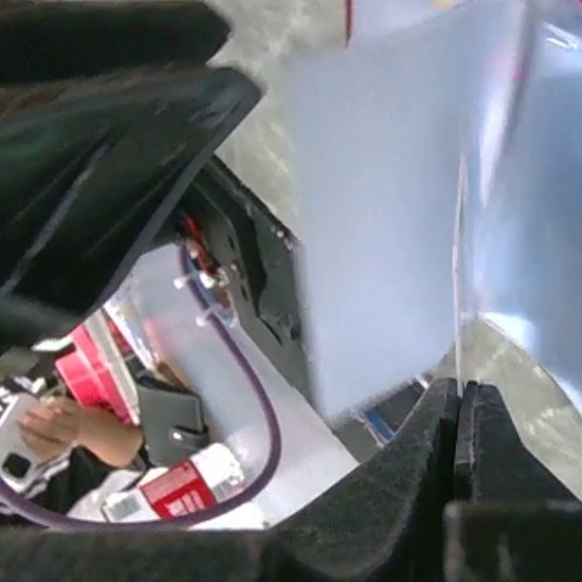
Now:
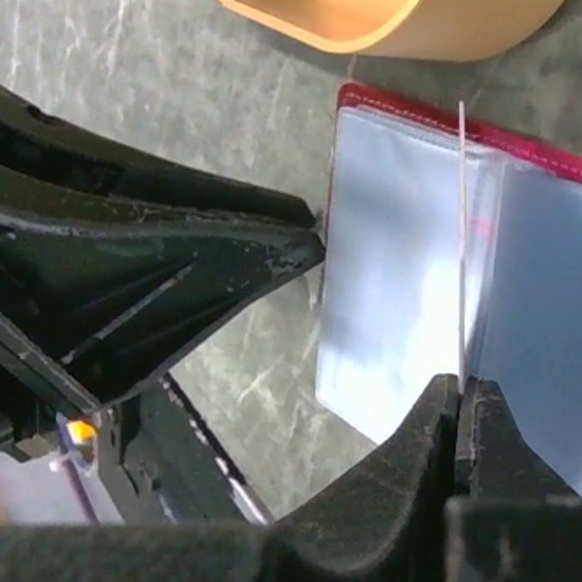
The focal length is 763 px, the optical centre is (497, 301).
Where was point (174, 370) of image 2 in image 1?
[284, 218]
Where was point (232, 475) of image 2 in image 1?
hidden
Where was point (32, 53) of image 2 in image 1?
out of view
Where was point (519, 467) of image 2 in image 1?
on the gripper
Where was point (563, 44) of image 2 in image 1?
out of view
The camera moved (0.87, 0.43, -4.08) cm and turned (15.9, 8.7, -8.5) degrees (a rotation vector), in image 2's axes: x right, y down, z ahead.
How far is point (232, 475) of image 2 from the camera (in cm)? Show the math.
In image 1: hidden, so can't triangulate
Depth by eye: about 33.3 cm
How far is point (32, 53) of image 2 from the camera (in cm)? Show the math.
In image 1: out of view, so can't triangulate
Depth by eye: about 45.7 cm
